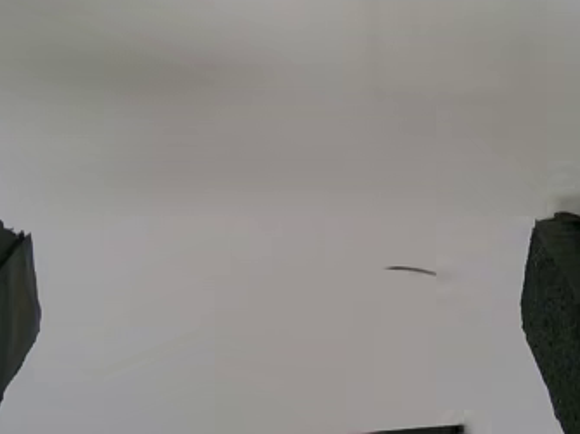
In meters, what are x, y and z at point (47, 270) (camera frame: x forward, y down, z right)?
(0.206, 0.016, -0.072)

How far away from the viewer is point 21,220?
0.205m

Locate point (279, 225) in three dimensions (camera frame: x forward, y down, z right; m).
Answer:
(0.231, 0.003, -0.003)

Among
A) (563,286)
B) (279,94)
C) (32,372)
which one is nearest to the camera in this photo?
(563,286)

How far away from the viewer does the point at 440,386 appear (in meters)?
0.245

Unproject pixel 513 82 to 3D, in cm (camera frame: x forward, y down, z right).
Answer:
(26.7, -5.5, 9.1)

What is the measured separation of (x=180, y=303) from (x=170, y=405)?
0.103ft

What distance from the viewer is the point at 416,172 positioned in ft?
0.817

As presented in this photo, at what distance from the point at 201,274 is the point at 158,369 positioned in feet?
0.105

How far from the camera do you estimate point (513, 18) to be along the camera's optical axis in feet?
0.884

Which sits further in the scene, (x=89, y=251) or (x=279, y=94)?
(x=279, y=94)

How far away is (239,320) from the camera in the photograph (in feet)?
0.733

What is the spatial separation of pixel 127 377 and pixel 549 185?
17.6cm

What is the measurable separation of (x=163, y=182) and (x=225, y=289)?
0.040 metres

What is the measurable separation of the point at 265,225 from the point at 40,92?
82 millimetres

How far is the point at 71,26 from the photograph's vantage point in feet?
0.702

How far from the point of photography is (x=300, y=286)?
0.758 ft

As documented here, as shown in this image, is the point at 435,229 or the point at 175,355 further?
the point at 435,229

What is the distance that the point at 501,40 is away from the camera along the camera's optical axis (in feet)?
0.875

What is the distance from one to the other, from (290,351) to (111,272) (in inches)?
2.50

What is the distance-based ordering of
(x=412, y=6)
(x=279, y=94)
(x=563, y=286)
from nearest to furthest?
1. (x=563, y=286)
2. (x=279, y=94)
3. (x=412, y=6)

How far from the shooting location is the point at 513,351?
256 millimetres

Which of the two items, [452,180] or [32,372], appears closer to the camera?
[32,372]
